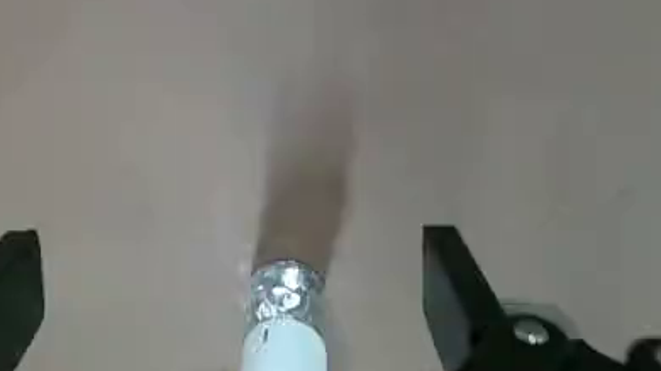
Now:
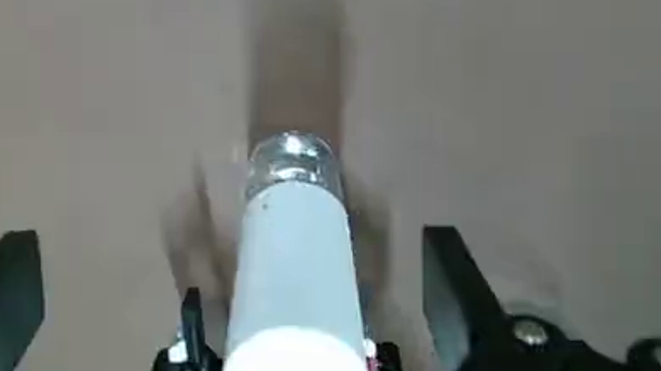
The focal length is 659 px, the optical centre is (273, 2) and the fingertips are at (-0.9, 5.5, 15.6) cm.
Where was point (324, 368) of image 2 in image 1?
out of view
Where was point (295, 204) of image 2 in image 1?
[287, 344]
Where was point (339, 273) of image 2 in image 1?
out of view
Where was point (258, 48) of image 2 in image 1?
[270, 170]
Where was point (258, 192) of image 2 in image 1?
[258, 322]
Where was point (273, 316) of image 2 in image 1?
out of view
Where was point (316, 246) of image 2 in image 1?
out of view
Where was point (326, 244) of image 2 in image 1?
out of view
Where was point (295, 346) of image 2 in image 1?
out of view
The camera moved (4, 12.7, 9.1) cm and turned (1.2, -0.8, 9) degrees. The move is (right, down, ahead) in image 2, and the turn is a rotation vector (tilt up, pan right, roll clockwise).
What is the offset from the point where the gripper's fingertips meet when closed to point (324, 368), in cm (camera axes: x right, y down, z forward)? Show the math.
Match in image 1: out of view, so can't triangulate
Depth by eye ~ 24.2 cm
Right of the camera ~ 1.9 cm
Down from the camera ~ 13.6 cm
Offset = (right, down, depth) - fingertips = (1.9, 13.6, 24.2) - (-0.9, 5.5, 15.6) = (2.8, 8.1, 8.6) cm
Between the fingers? no
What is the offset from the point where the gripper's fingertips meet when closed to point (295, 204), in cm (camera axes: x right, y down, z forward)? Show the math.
Match in image 1: (287, 344)
Lens distortion: small
Without the rotation = (287, 344) rotated by (-1.2, 0.8, -9) degrees = (351, 355)
Shift in y = 355 - 204 = 151 px
Pixels from centre = 355 - 2 = 353 px
Depth = (focal length * move down - pixels from centre * move ahead) / shift = (659 * 12.7 - 353 * 9.1) / 151 = (8369.3 - 3212.3) / 151 = 5157 / 151 = 34.2 cm
Right of the camera = (x - centre x) * depth / focal length = (295 - 273) * 34.2 / 659 = 1.1 cm
Down from the camera = (y - centre y) * depth / focal length = (204 - 2) * 34.2 / 659 = 10.5 cm
Offset = (right, down, depth) - fingertips = (1.1, 10.5, 34.2) - (-0.9, 5.5, 15.6) = (2.0, 5.0, 18.6) cm
Between the fingers? no
